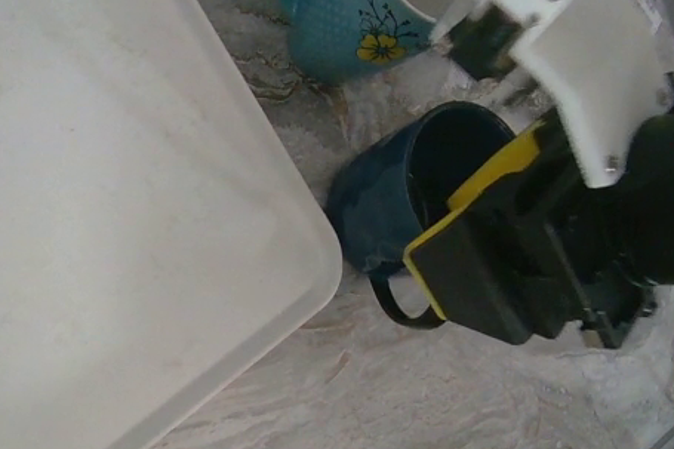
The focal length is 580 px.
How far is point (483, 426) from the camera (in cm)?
40.9
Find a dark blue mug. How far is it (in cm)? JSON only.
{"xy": [393, 190], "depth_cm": 29.7}
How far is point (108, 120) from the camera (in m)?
0.310
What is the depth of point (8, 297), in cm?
28.4
